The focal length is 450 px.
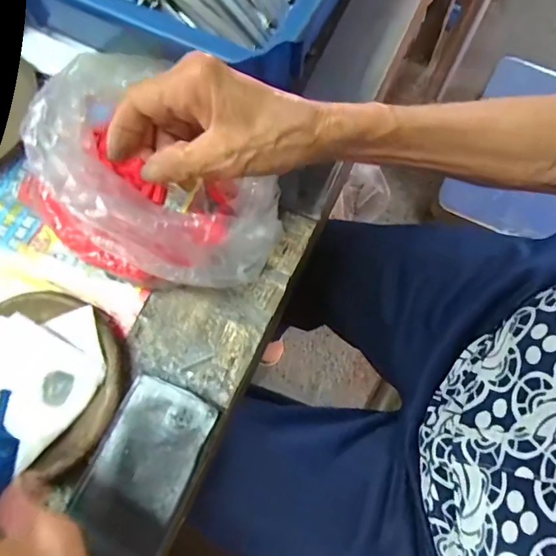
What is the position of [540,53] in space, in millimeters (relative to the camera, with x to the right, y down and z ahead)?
(770, -657, 1323)

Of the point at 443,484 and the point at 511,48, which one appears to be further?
the point at 511,48

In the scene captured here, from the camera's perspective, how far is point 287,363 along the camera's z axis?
94.6 cm

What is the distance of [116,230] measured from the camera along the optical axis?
0.854ft

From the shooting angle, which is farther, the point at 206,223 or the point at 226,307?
the point at 226,307

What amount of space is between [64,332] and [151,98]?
0.15 m

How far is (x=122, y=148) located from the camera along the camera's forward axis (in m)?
0.26

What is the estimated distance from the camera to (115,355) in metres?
0.28

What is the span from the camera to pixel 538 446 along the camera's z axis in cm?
23.8

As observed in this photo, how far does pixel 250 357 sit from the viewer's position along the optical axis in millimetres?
295

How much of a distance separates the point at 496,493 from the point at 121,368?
232 mm

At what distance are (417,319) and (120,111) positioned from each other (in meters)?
0.33

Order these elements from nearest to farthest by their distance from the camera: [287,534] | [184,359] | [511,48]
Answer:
[184,359], [287,534], [511,48]

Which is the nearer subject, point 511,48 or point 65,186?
point 65,186

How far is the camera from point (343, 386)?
0.94 metres

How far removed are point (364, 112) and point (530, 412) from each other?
191 mm

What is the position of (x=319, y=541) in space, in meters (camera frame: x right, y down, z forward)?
(0.030, 0.189, 0.322)

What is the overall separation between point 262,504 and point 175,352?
0.13 metres

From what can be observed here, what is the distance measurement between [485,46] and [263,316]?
133.5cm

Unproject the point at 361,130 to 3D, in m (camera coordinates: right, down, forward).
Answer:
(0.046, -0.082, 0.249)

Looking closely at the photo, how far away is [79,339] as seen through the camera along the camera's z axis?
0.28 m

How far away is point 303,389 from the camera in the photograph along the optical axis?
936 millimetres

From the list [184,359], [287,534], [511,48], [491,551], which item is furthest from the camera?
[511,48]
